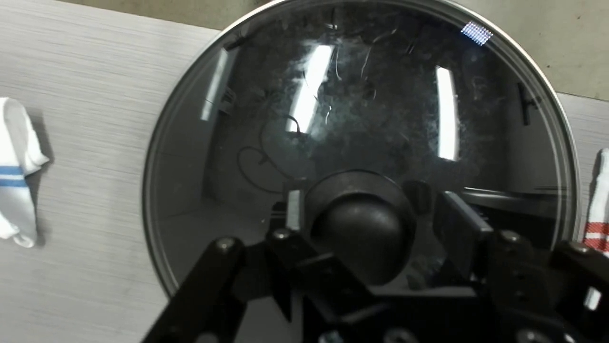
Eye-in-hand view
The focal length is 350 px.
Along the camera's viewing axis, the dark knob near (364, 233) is seventeen centimetres out.
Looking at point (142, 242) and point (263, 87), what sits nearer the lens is point (263, 87).
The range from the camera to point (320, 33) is twenty-one centimetres.
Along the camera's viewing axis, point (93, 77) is thirty-two centimetres out.
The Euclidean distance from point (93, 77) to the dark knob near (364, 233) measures twenty-nine centimetres.
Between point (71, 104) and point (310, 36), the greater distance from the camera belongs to point (71, 104).
